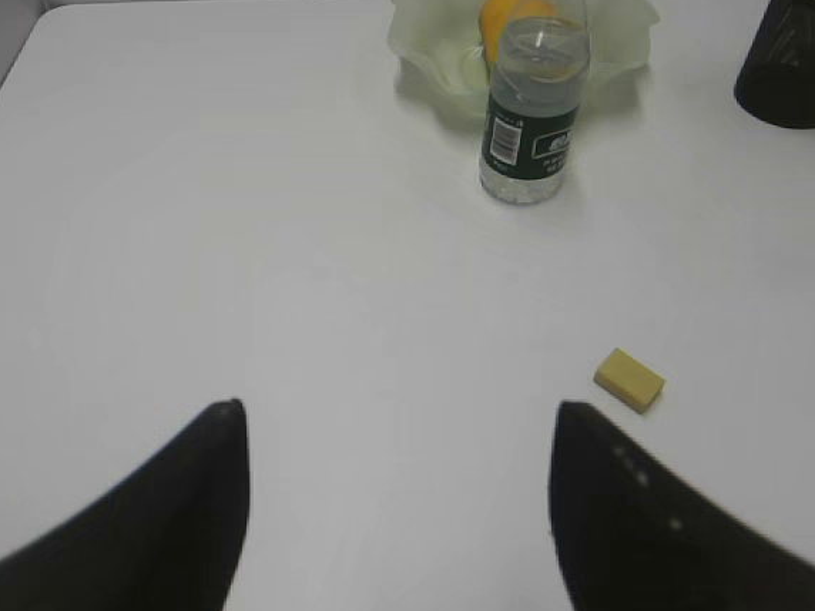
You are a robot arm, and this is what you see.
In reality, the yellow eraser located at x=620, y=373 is 2.2 cm wide.
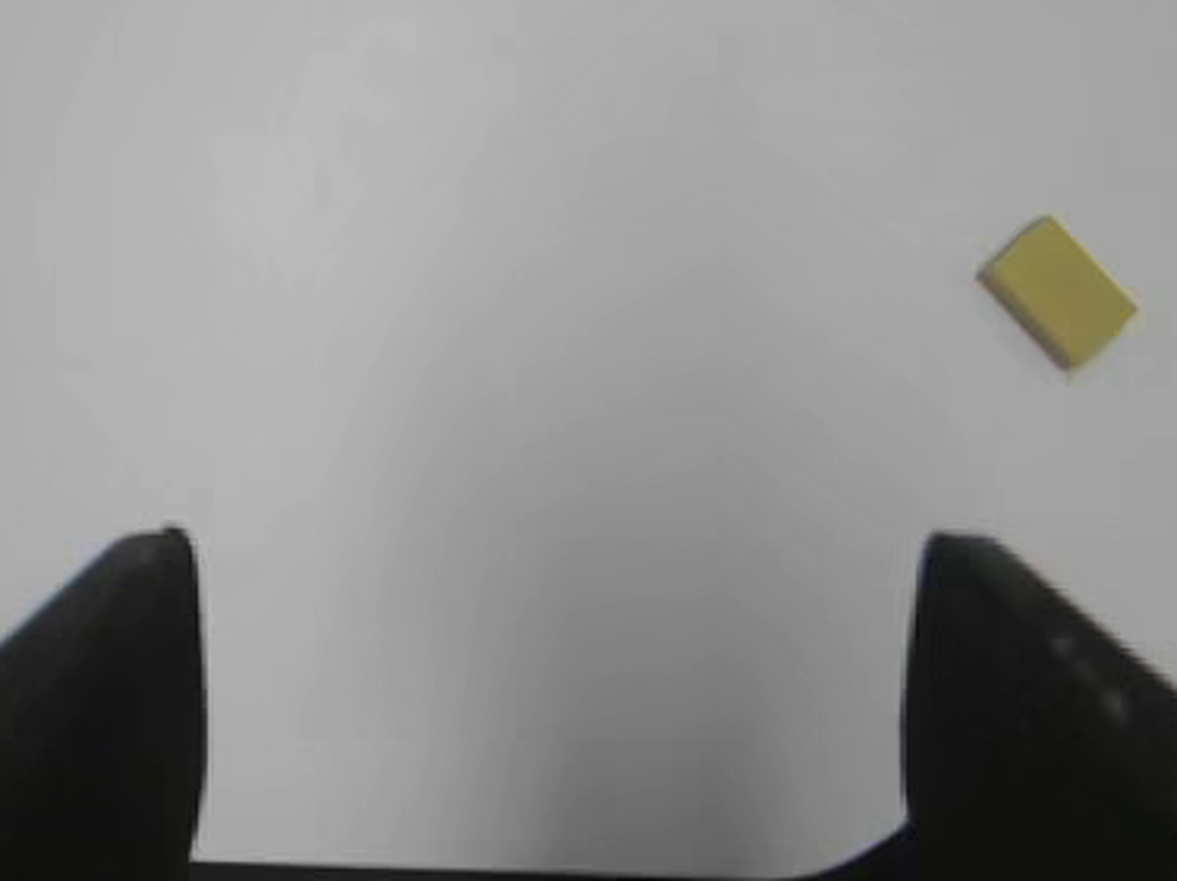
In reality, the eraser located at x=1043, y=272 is 2.3 cm wide.
